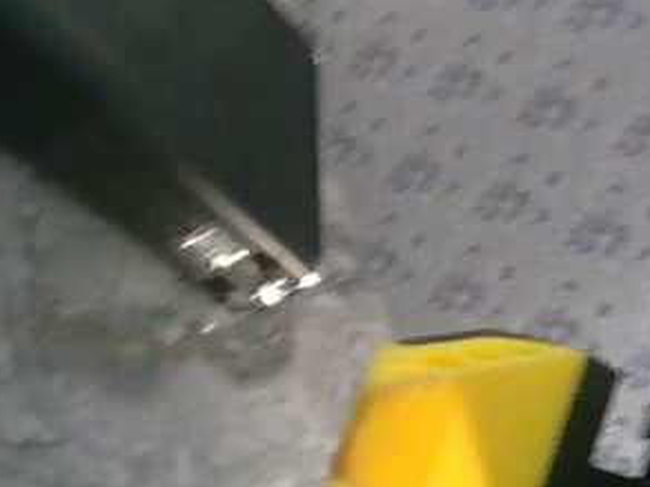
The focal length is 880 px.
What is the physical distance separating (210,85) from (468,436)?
322mm

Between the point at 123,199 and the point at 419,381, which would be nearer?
the point at 419,381

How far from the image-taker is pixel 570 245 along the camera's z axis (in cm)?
66.2

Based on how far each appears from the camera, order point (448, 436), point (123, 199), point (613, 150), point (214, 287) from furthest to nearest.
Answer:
point (613, 150), point (214, 287), point (123, 199), point (448, 436)

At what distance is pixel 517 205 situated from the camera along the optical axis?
0.687 meters

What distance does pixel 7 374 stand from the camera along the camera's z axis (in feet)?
1.182

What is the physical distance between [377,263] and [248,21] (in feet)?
0.914

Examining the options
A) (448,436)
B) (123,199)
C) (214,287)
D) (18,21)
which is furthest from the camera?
(214,287)

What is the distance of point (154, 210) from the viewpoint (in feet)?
1.358

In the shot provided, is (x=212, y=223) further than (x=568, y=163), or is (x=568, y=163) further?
(x=568, y=163)

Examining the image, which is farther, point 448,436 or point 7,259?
point 7,259

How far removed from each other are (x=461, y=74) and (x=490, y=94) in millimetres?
32

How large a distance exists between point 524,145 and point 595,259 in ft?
0.355

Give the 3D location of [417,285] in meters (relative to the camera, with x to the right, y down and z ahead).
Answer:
(0.076, 0.035, 0.715)

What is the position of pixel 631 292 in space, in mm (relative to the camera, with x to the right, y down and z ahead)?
(226, 36, 636)

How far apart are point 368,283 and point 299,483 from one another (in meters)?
0.230

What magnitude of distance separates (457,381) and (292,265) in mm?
301

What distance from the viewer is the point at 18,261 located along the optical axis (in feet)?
1.251

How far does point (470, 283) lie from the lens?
0.694 metres

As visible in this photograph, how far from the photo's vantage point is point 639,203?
64.3cm

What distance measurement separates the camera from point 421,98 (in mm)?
741

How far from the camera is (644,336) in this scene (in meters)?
0.624

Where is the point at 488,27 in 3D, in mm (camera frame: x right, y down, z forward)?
(136, -178, 723)
